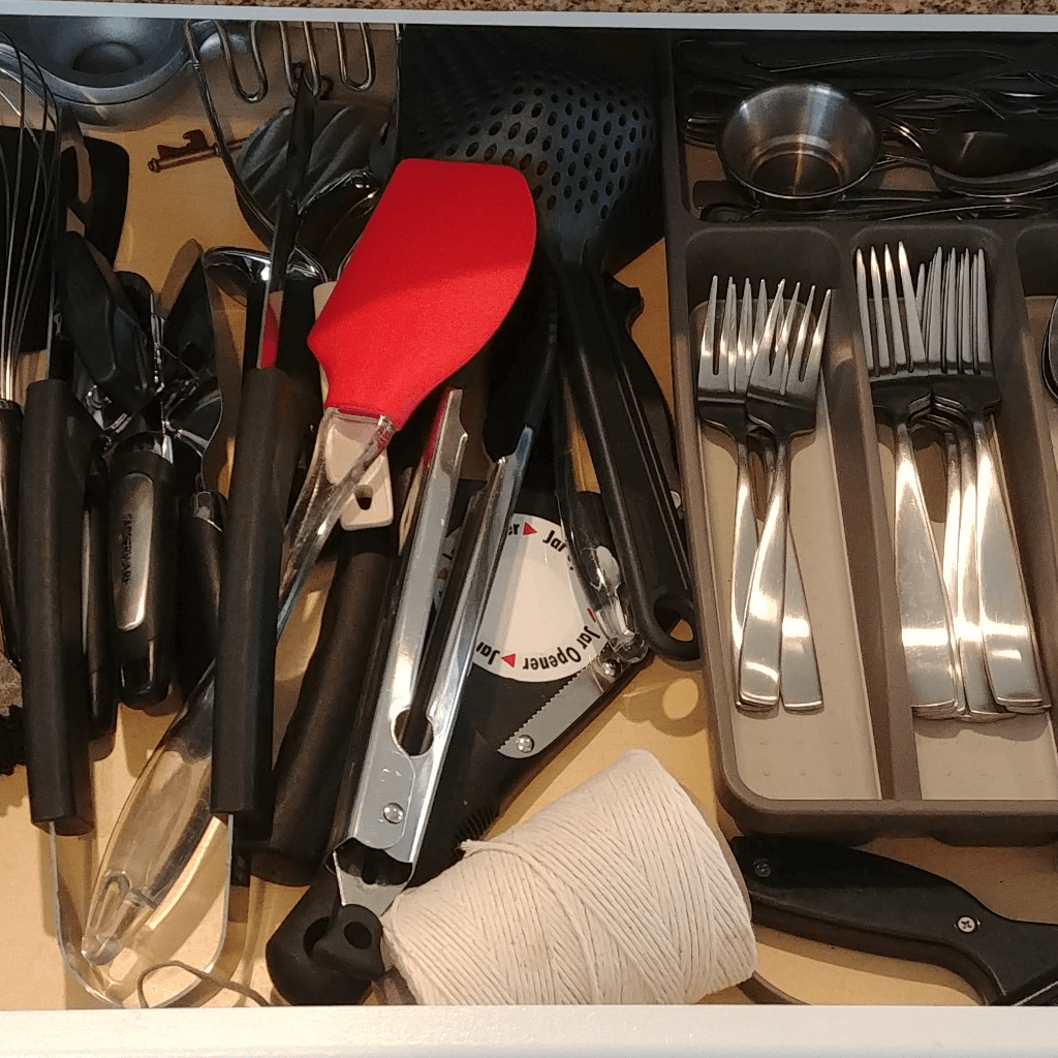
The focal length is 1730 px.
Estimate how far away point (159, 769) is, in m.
0.652
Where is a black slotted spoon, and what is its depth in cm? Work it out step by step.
Position in the image: (579, 237)
Edges: (499, 31), (695, 655)
Size in the image = √((695 − 499)² + (655 − 31)²) = 654 px
Physical size ≈ 29.0 cm
Depth = focal length × physical size / size in the image = 1730 × 29.0 / 654 = 76.7 cm
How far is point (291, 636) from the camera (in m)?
0.698
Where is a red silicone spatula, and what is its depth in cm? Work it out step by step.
Position in the image: (406, 323)
Edges: (279, 622), (489, 165)
Size in the image = √((489 − 279)² + (622 − 165)²) = 503 px
Physical size ≈ 21.0 cm
Depth = focal length × physical size / size in the image = 1730 × 21.0 / 503 = 72.2 cm
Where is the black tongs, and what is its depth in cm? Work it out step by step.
Position in the image: (436, 646)
Edges: (341, 968), (536, 270)
Size in the image = √((536 − 341)² + (968 − 270)²) = 725 px
Physical size ≈ 27.8 cm
Depth = focal length × physical size / size in the image = 1730 × 27.8 / 725 = 66.3 cm
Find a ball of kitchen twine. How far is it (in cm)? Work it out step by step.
Position in the image: (583, 906)
Edges: (386, 946), (733, 874)
Size in the image = √((733 − 386)² + (946 − 874)²) = 354 px
Physical size ≈ 12.5 cm
Depth = focal length × physical size / size in the image = 1730 × 12.5 / 354 = 61.1 cm
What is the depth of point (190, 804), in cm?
64.3
